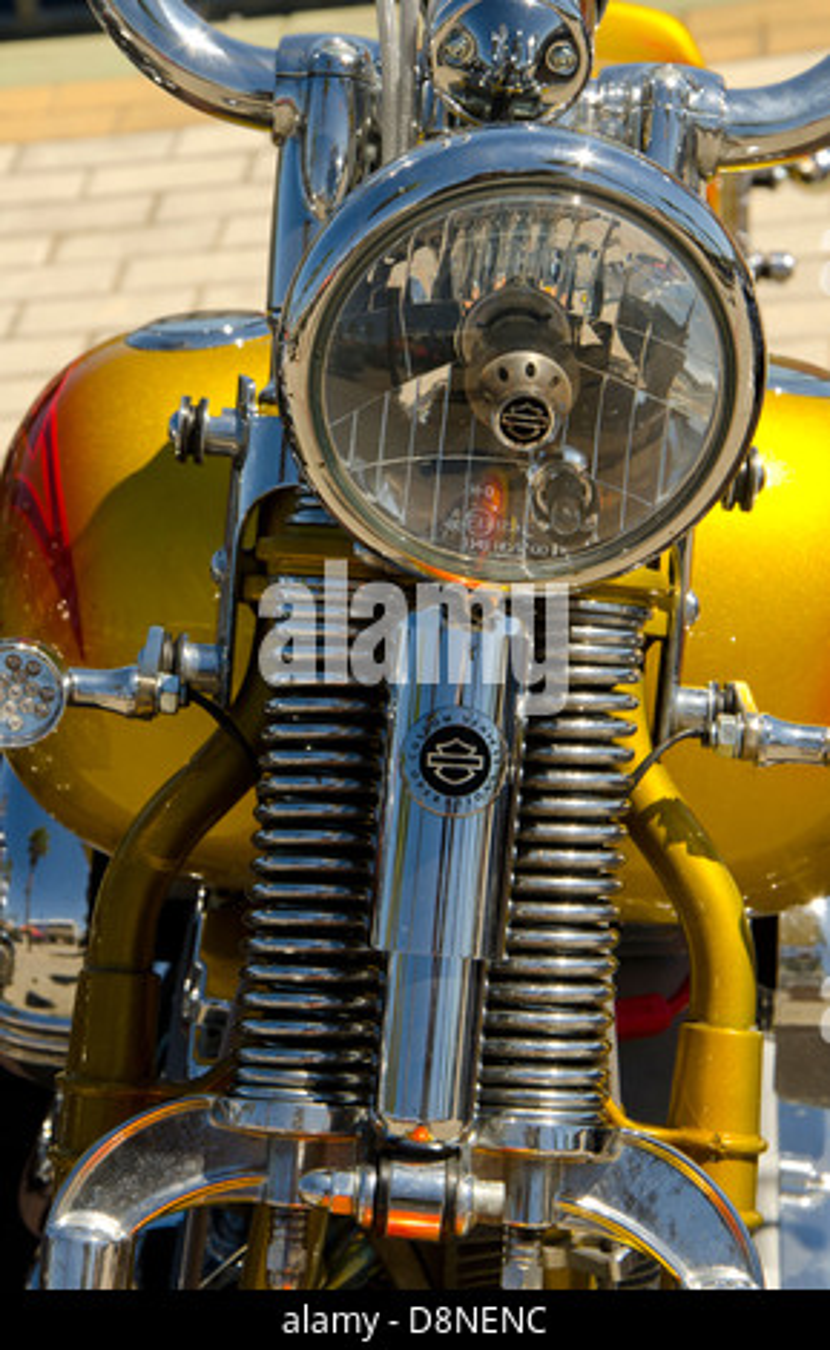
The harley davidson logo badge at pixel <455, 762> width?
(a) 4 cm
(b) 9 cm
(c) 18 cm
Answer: a
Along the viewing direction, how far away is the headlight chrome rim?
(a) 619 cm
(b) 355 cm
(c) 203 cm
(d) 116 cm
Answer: d
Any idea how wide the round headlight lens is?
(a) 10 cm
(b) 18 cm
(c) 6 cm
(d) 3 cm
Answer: b
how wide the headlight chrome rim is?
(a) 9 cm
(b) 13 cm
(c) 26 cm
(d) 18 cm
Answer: d
